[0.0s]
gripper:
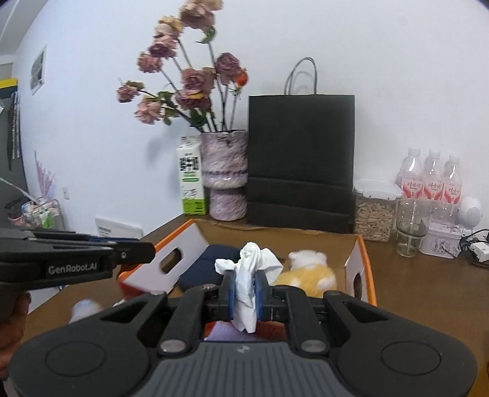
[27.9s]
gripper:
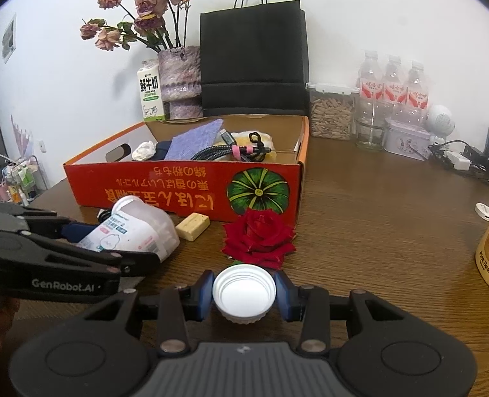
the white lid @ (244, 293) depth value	12.3 cm
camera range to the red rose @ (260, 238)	18.4 cm
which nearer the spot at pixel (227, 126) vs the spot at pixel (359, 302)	The spot at pixel (359, 302)
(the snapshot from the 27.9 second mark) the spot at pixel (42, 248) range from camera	9.8 cm
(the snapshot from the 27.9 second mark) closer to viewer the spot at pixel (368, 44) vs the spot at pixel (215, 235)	The spot at pixel (215, 235)
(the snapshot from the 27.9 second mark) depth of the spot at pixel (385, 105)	44.5 cm
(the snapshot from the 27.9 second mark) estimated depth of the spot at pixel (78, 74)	79.1 cm
